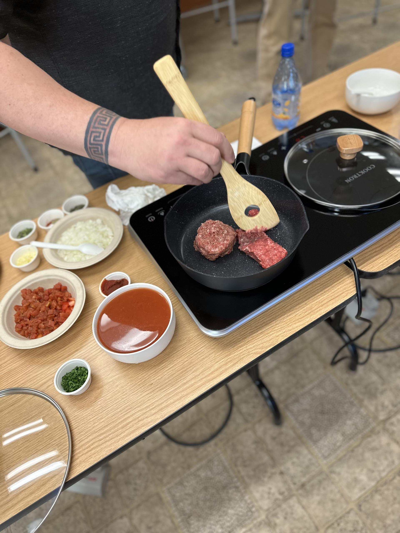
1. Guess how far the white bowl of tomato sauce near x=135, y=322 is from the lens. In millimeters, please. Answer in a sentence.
The photo places the white bowl of tomato sauce near x=135, y=322 at a depth of 782 mm.
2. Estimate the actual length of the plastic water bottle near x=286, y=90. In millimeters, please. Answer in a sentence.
Physically, the plastic water bottle near x=286, y=90 is about 187 mm in length.
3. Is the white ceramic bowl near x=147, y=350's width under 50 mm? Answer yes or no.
no
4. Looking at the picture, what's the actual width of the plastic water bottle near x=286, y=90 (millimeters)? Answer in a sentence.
The breadth of the plastic water bottle near x=286, y=90 is about 60 mm.
